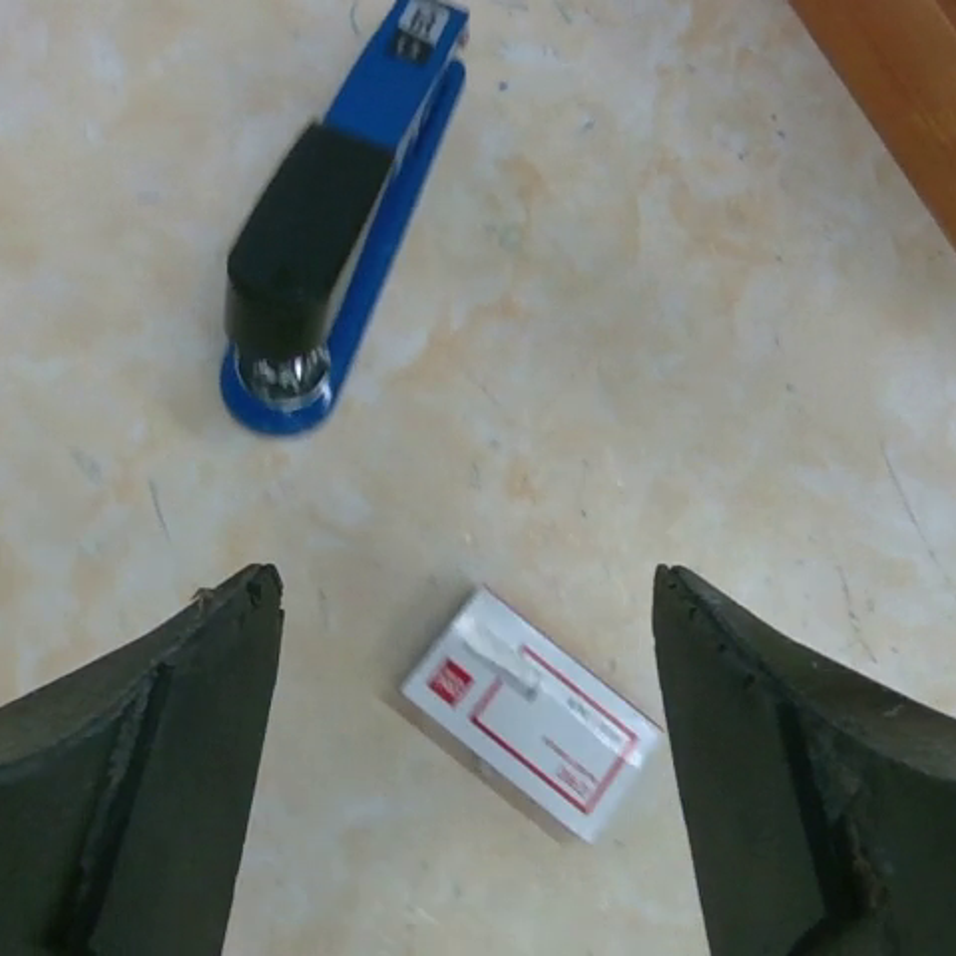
0.7in wide hole, the small box pass or not
(Y/N)
N
The small box: how long, in inches? Number only.
2.7
I'd like the distance from the camera to the blue stapler. Use inches. Number only.
8.4
